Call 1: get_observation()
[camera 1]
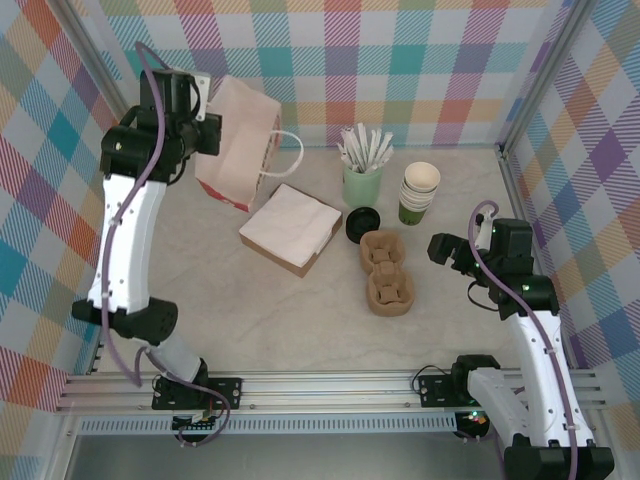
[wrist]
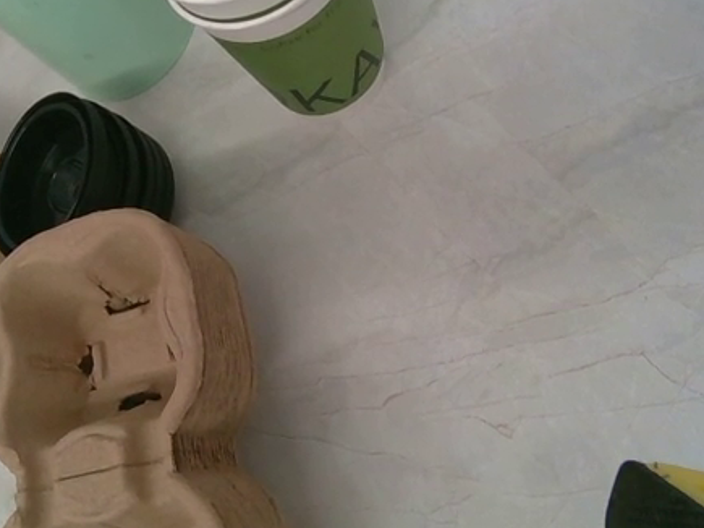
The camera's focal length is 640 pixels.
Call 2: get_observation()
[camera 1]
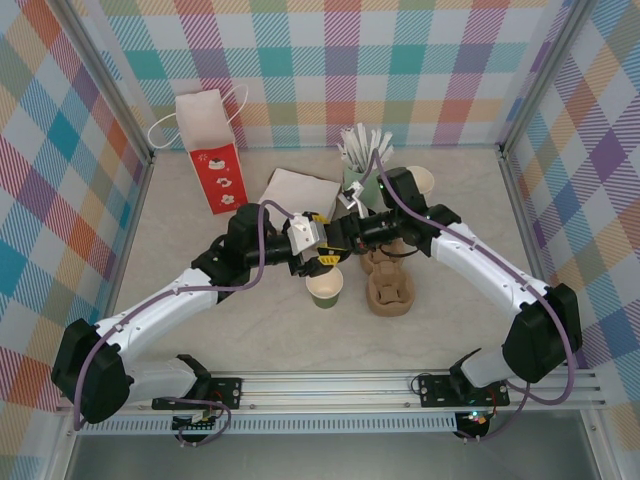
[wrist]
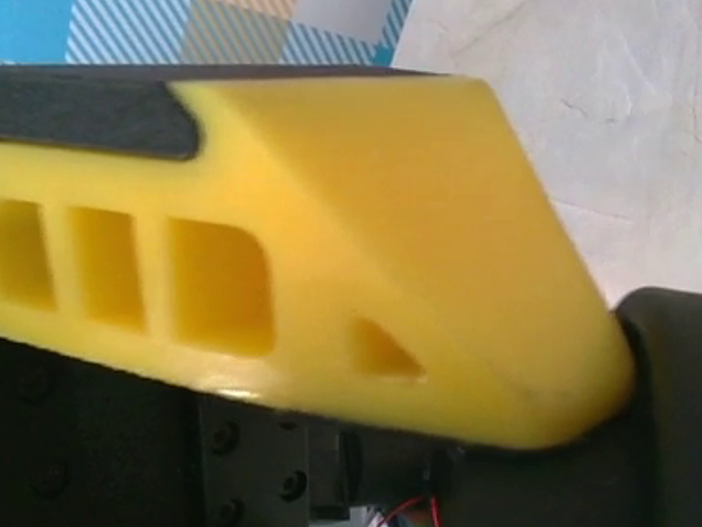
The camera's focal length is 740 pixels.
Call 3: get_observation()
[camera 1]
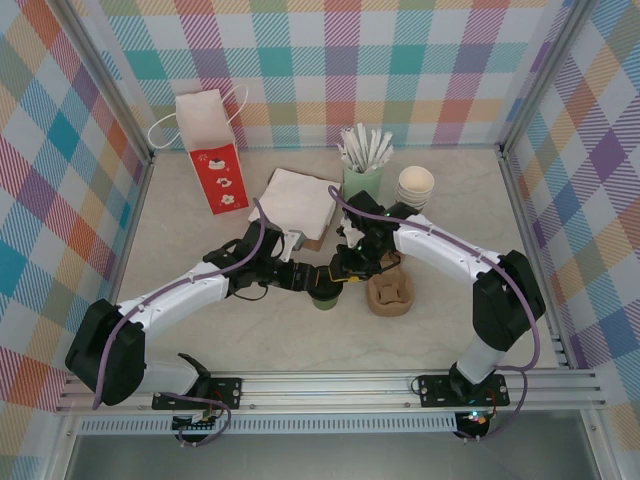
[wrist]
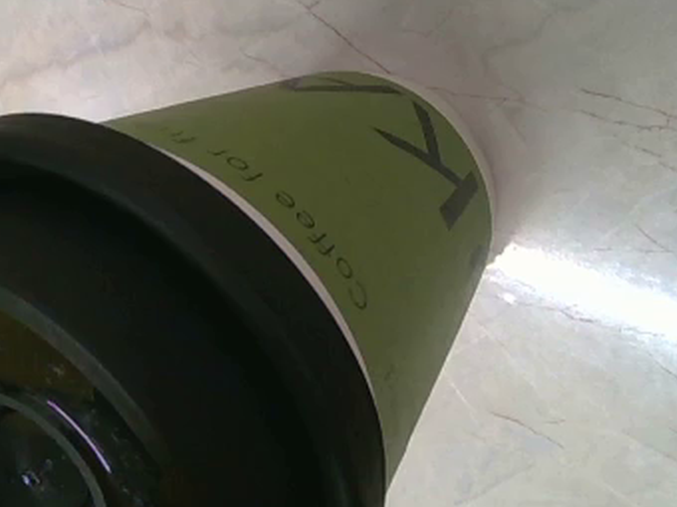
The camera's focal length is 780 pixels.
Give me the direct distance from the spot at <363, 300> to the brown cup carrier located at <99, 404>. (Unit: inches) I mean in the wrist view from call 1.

Roughly 5.3 in.

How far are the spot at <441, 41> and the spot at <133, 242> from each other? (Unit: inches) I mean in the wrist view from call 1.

Just about 7.8 in.

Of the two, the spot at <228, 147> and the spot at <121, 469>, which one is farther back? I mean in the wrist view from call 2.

the spot at <121, 469>

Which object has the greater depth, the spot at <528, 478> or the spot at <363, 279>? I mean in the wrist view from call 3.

The spot at <528, 478> is more distant.

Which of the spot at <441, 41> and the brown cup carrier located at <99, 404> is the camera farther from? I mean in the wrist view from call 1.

I'd go with the spot at <441, 41>.

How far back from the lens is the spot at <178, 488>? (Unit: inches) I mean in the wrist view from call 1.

It's roughly 8.6 in from the lens.

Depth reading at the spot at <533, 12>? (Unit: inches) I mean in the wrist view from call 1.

13.3 in or so.

